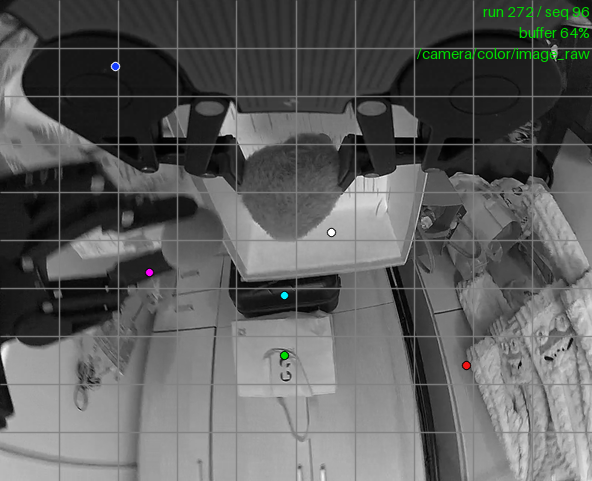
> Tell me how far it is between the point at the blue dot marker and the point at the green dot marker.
84.6 centimeters
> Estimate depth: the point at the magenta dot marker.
16.6 centimeters
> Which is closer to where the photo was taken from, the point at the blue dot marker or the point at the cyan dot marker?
The point at the blue dot marker
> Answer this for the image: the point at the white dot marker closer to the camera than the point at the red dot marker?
Yes
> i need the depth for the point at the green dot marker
80.8 centimeters
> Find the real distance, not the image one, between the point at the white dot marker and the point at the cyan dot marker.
51.6 centimeters
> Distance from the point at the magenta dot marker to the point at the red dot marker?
107.6 centimeters
